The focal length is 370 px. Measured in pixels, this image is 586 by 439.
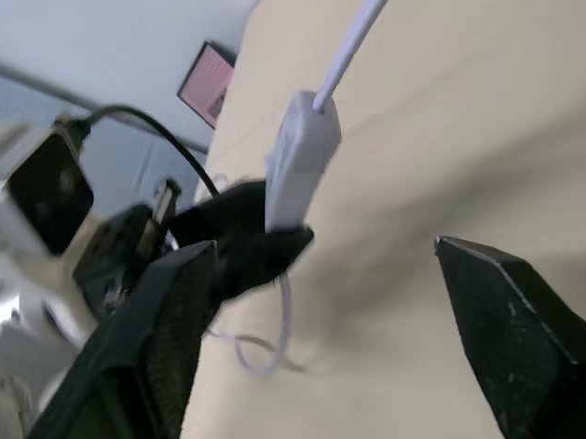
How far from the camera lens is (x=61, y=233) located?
0.507 feet

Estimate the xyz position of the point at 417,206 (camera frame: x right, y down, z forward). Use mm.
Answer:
(65, -7, 192)

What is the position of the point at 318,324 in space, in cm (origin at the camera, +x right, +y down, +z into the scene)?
(1.6, 6.9, 24.0)

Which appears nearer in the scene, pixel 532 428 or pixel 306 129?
pixel 532 428

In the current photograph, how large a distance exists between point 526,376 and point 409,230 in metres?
0.132

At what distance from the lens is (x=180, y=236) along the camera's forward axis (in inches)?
7.32

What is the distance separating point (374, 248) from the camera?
0.212 m

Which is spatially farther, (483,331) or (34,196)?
(34,196)

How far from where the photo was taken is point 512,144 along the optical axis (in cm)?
15.6

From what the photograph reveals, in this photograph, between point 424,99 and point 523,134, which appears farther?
point 424,99

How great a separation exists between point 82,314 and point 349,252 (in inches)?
5.83

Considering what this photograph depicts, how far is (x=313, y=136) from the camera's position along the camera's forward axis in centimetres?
10.4

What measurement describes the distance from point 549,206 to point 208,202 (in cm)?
14.5

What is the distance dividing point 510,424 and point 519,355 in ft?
0.048

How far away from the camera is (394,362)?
181mm

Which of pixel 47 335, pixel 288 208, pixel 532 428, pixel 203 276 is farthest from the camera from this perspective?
pixel 47 335

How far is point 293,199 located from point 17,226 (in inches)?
4.15

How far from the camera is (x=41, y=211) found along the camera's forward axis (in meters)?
0.143

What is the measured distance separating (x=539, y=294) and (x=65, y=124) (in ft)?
0.638

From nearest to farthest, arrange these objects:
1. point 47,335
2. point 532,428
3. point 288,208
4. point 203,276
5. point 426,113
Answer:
point 532,428
point 203,276
point 288,208
point 47,335
point 426,113

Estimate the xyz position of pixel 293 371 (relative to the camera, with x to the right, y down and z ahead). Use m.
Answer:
(0.001, 0.103, 0.250)

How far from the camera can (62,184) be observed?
15.4 cm

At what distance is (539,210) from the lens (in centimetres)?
14.0
